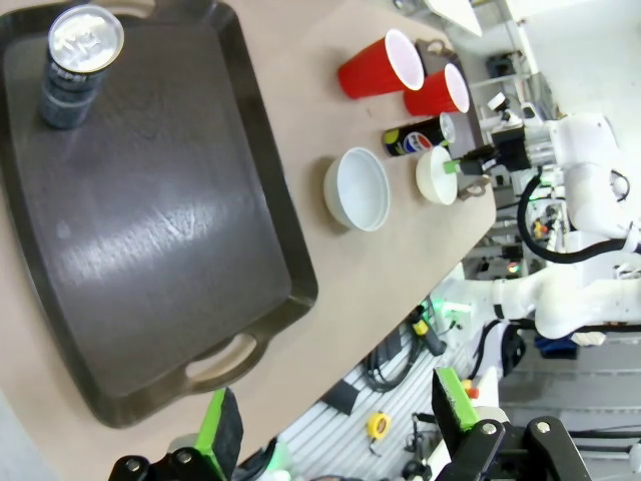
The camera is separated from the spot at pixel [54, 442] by 230 mm.
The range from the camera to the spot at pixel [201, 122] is 366 mm.
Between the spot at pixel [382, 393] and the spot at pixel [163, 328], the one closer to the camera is the spot at pixel [163, 328].
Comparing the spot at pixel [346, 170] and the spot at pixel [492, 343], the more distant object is the spot at pixel [492, 343].
